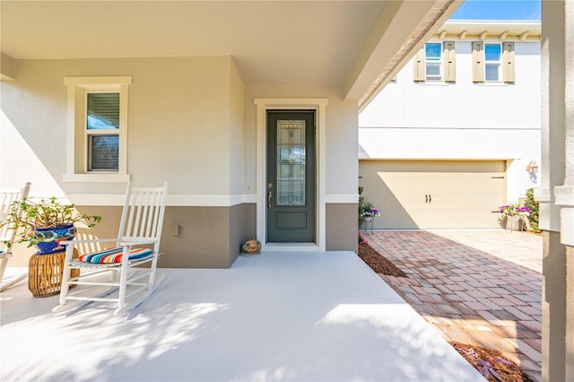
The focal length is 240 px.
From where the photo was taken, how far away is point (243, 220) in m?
3.85

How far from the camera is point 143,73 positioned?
122 inches

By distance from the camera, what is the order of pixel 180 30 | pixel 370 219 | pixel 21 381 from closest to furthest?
pixel 21 381 < pixel 180 30 < pixel 370 219

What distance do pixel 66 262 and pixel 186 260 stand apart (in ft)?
3.96

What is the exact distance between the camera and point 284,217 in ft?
13.6

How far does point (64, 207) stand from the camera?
2602 mm

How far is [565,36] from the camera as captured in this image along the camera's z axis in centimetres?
112

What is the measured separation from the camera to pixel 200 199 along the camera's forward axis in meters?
3.04

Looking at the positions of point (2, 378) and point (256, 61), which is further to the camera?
point (256, 61)

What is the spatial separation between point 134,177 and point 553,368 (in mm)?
3951

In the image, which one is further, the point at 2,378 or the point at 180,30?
the point at 180,30

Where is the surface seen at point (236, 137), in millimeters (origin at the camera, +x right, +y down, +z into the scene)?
(-728, -766, 3398)

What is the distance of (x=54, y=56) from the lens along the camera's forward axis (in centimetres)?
307

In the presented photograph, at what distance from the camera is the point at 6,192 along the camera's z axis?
2617mm

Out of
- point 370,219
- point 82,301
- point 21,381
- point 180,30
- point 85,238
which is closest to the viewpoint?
point 21,381

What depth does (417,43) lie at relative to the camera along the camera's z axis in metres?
2.55

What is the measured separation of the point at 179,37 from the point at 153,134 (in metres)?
1.19

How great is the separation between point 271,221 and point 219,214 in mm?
1254

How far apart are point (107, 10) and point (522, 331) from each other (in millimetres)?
4768

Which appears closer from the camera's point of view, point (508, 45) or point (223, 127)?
point (223, 127)

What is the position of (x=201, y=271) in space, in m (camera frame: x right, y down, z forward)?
(-1.07, 1.00, 2.94)

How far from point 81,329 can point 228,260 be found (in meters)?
1.50

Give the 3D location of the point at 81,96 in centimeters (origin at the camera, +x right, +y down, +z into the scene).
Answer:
(-278, -128, 320)
